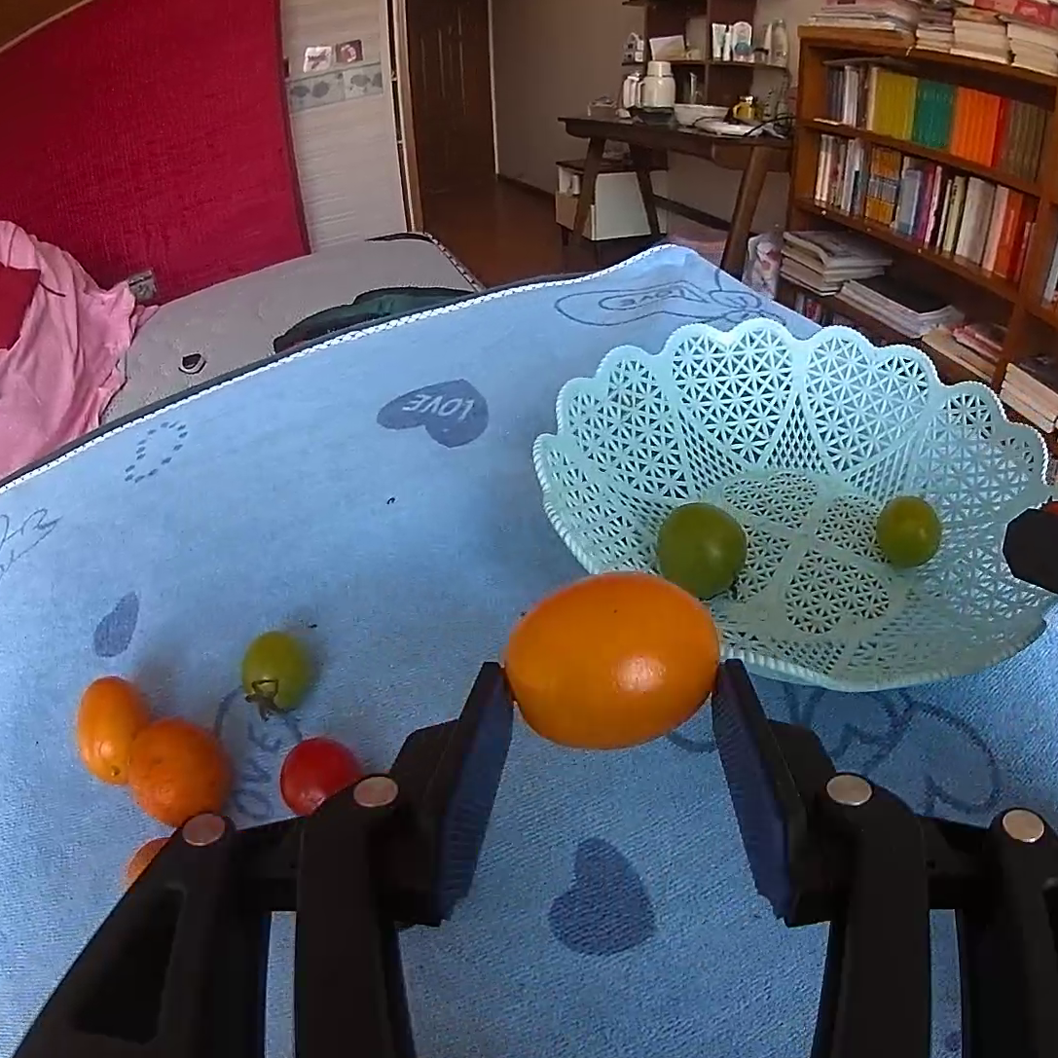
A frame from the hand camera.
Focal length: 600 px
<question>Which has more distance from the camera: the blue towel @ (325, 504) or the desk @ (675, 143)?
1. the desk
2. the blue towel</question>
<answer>1</answer>
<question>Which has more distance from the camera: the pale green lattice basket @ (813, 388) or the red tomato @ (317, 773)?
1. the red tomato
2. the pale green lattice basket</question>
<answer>2</answer>
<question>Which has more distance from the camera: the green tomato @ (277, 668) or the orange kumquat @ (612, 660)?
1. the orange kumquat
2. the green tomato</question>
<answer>2</answer>
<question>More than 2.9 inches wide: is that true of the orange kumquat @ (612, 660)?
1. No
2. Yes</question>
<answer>1</answer>
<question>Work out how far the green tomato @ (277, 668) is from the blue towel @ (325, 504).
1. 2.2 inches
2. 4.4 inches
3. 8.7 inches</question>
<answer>2</answer>
